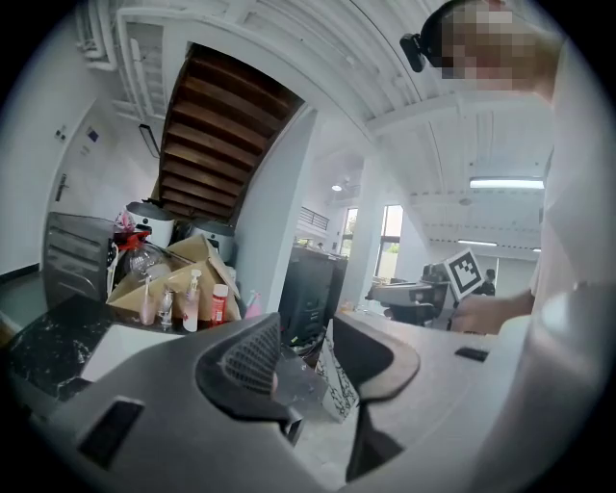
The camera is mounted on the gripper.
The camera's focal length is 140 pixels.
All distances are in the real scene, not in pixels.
Give an estimate of the distance between the spot at pixel (411,191) and the spot at pixel (365,304).

Close to 2.60 m.

Tell me by how much the spot at pixel (401,164) is farther from the camera than the spot at pixel (419,152).

Depth difference is 0.37 m.

Estimate depth: the spot at pixel (233,203).

The spot at pixel (233,203) sits about 2.23 m away.

What's the z-distance of the spot at pixel (411,191) from the camera?

Depth: 2.54 m.

Please tell me the depth of the spot at pixel (365,304) as seen from the camera.

It's 1.41 m away.

Please give distance of the spot at pixel (255,159) from the spot at pixel (403,140).

Just about 2.00 m.

what is distance of the spot at pixel (403,140) to the camera

That's 1.46 m.

